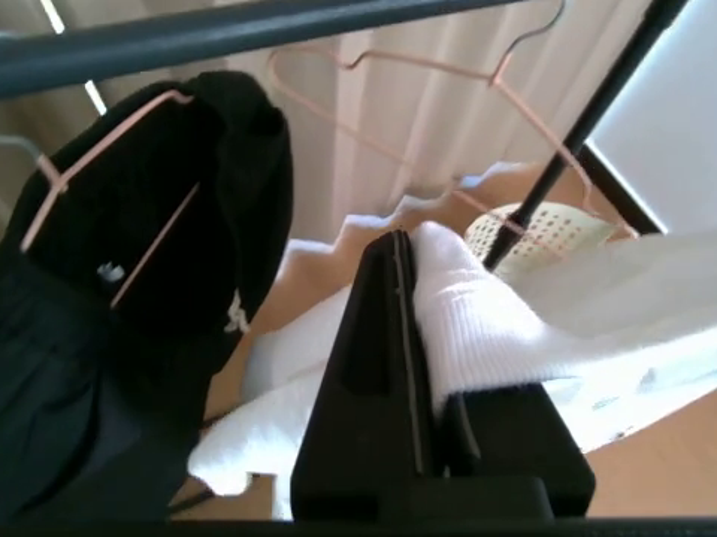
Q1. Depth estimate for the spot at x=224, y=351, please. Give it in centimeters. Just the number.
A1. 60.6

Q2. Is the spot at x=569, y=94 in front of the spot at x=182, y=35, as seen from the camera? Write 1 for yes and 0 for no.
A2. 0

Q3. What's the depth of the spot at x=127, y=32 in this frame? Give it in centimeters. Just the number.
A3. 24.5

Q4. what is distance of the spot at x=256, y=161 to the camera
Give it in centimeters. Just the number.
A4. 50.9

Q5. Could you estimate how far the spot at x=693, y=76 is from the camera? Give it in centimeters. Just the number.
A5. 130.4

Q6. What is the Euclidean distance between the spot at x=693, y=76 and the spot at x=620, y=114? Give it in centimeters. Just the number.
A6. 26.5

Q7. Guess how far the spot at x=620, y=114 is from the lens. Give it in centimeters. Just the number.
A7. 155.9

